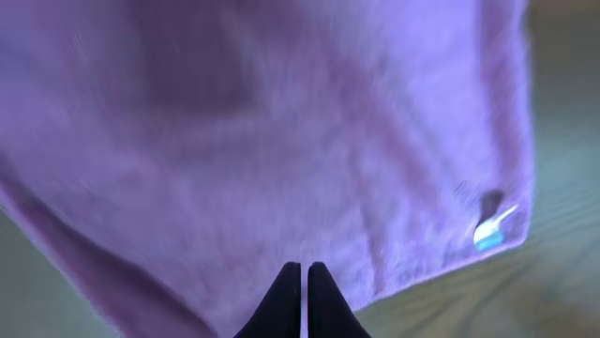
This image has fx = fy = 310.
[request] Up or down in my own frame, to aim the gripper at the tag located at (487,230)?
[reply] Down
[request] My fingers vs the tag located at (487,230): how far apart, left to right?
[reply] Right 5.4 inches
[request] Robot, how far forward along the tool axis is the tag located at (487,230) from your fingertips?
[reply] Around 4.3 inches
